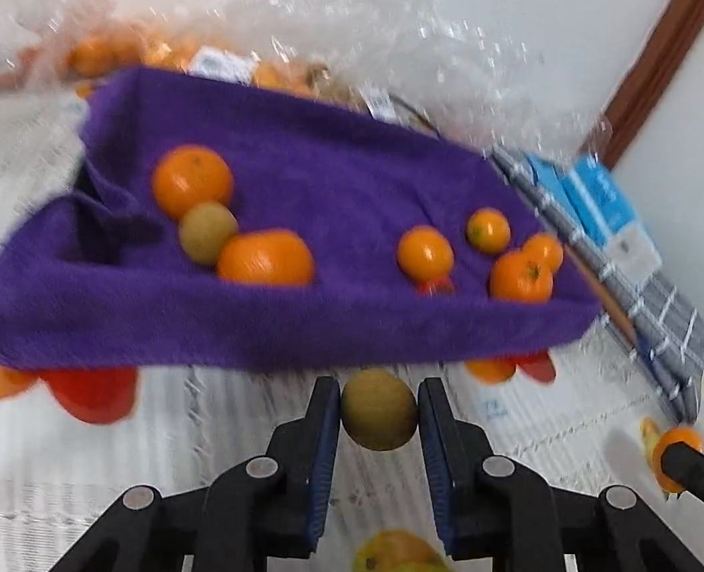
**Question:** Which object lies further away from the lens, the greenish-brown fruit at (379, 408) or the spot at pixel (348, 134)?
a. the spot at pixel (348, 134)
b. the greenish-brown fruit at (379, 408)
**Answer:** a. the spot at pixel (348, 134)

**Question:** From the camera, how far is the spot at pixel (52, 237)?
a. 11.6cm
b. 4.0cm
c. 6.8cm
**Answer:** a. 11.6cm

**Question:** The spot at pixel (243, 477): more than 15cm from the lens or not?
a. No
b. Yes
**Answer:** a. No

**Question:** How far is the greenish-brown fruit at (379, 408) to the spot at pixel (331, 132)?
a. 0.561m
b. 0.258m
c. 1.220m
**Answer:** b. 0.258m

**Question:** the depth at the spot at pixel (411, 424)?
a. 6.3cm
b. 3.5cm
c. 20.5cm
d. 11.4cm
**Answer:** d. 11.4cm

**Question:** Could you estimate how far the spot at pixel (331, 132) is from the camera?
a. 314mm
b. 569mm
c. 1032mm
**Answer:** a. 314mm

